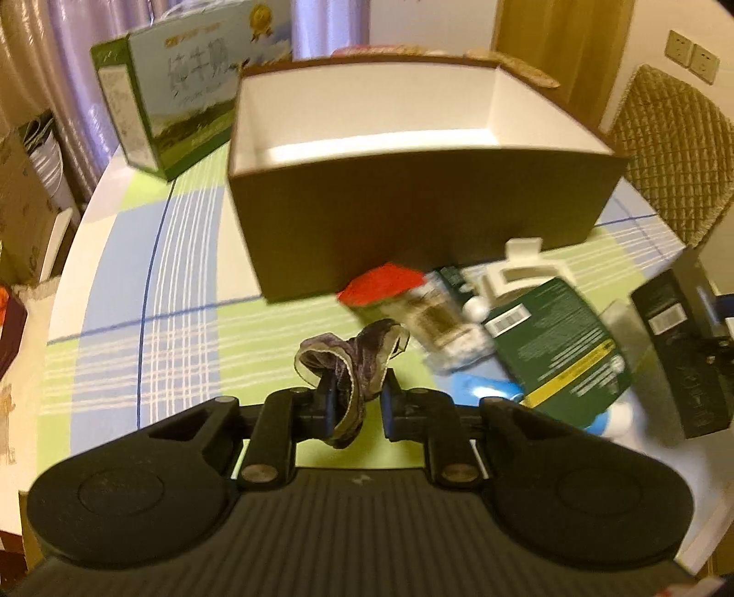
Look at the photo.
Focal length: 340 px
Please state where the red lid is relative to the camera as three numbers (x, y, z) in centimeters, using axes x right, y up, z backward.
(1.3, 0.5, -22.5)
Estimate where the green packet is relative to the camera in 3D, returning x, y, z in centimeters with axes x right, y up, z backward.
(13.8, -4.0, -21.2)
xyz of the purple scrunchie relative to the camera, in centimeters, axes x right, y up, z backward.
(-0.3, -2.7, -13.2)
